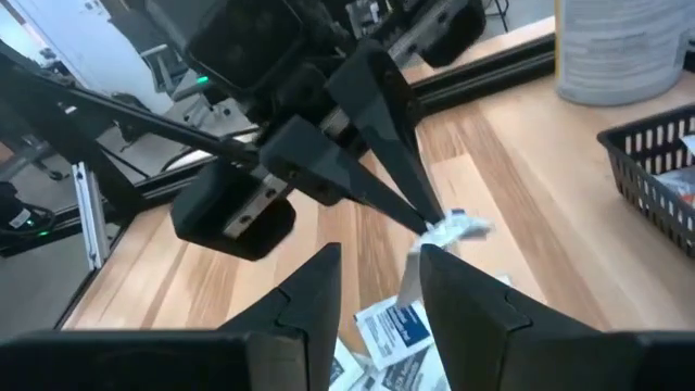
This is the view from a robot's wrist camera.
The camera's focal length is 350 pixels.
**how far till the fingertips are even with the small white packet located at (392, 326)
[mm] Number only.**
113

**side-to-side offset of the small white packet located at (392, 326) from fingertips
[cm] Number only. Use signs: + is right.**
2.2

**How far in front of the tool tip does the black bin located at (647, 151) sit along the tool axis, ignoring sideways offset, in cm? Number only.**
15.7

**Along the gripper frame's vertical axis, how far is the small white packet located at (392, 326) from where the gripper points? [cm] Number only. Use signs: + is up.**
-12.4

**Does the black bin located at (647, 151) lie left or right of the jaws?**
right

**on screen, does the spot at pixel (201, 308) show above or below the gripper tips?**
below

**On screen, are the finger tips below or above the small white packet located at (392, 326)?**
above

